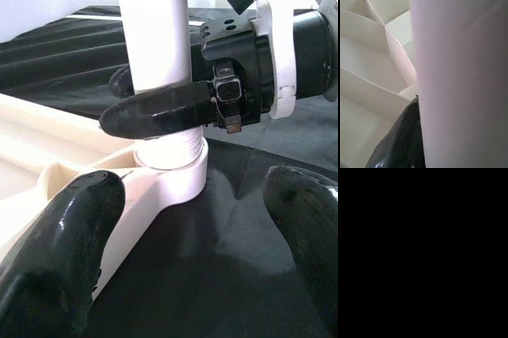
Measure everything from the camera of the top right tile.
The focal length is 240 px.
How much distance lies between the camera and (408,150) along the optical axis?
61mm

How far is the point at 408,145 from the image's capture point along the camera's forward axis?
62 millimetres

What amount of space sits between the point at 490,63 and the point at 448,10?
14mm

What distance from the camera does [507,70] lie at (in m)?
0.044

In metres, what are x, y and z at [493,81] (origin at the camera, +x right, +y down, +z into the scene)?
(0.014, -0.001, 0.047)

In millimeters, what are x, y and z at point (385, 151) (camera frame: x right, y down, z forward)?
(-9, 17, 63)

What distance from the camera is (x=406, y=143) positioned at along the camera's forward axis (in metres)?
0.062

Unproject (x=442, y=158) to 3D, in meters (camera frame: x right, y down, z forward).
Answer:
(0.004, 0.017, 0.055)

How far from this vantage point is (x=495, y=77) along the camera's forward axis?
4.6 centimetres

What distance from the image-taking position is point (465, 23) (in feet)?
0.150

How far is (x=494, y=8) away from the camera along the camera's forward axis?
1.63 inches

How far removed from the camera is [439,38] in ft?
0.170

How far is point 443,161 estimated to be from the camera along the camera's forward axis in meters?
0.055
